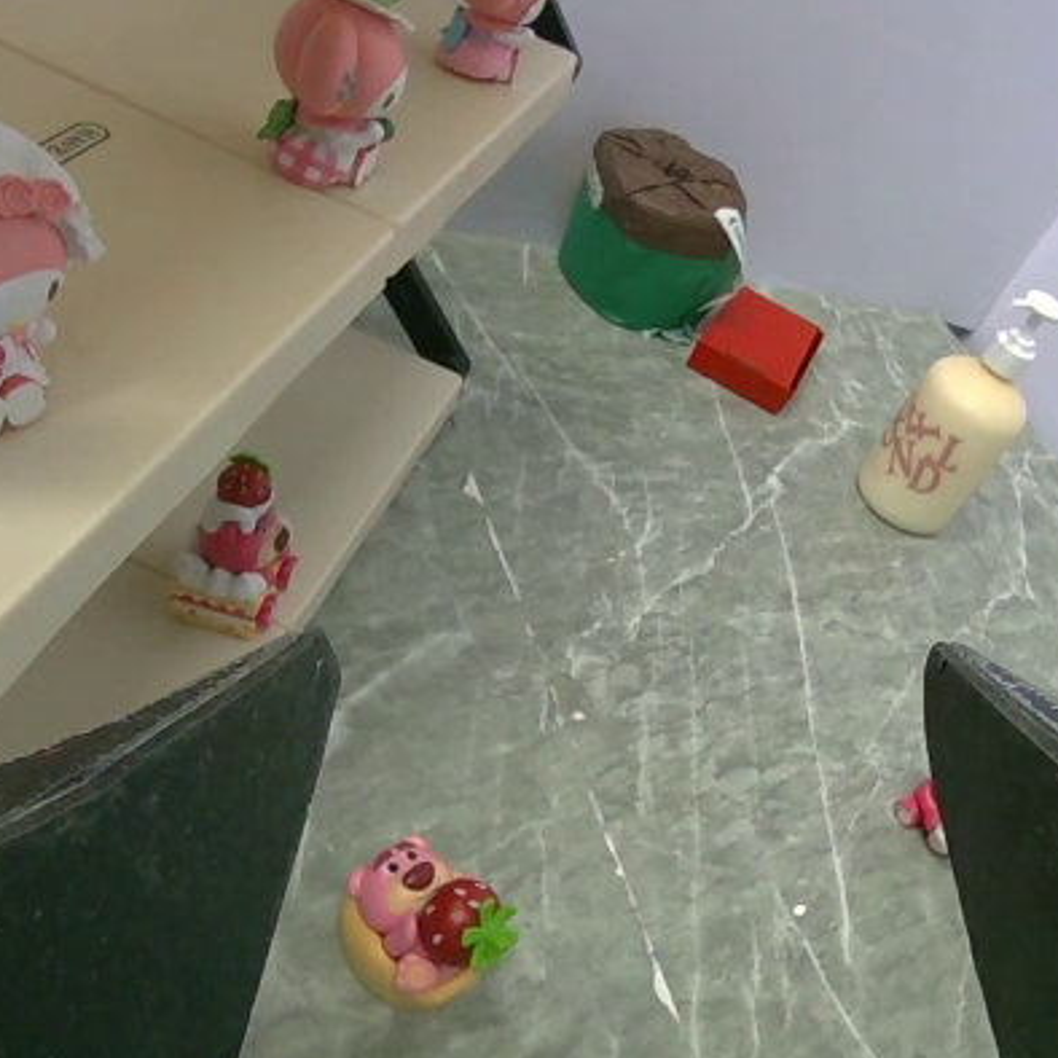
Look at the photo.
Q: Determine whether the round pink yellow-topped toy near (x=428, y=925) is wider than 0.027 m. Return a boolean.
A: True
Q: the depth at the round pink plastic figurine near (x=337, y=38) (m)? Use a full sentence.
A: The round pink plastic figurine near (x=337, y=38) appears at a camera distance of 0.301 m.
